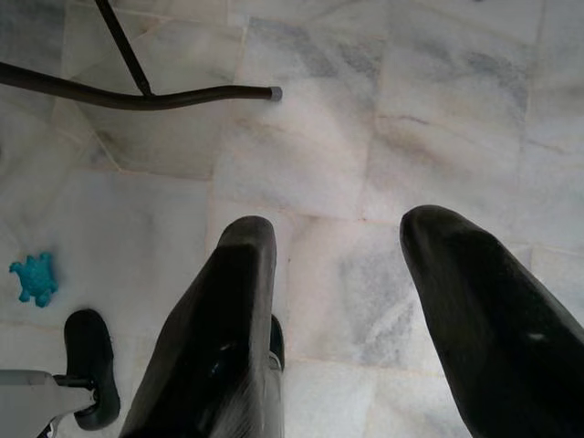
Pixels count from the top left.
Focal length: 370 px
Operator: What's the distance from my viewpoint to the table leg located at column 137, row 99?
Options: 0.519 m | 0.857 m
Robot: 0.519 m
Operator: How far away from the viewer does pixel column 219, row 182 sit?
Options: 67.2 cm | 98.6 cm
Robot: 67.2 cm
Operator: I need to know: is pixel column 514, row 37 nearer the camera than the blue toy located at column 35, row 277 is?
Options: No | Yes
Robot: No
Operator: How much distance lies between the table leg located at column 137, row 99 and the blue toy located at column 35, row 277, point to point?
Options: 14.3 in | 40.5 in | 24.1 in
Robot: 14.3 in
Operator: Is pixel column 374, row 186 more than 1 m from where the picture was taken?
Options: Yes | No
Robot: No
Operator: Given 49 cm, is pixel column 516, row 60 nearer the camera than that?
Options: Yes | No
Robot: No
